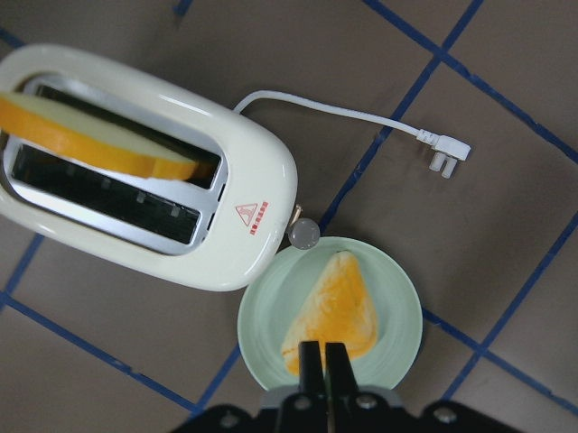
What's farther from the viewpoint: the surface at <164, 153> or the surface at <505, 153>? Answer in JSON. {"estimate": "surface at <505, 153>"}
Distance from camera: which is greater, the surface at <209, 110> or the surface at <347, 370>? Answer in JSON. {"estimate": "surface at <209, 110>"}
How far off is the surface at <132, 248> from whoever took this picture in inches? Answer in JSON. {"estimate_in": 11.6}
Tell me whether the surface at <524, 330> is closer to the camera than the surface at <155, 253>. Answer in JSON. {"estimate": false}
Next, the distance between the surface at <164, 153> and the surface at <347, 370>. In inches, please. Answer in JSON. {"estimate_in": 7.6}
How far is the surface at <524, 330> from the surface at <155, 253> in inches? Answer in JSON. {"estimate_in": 16.8}
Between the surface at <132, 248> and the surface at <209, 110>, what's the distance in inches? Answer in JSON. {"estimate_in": 4.4}
